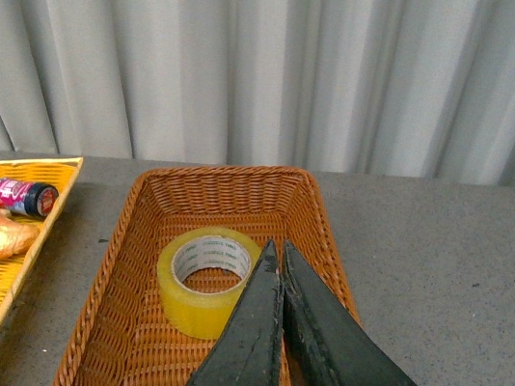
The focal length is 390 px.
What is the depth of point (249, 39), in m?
0.581
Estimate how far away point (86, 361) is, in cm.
30.3
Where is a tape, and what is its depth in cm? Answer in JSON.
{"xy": [201, 315], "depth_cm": 34.7}
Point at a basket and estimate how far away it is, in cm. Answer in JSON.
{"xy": [123, 345], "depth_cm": 35.8}
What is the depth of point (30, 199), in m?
0.503
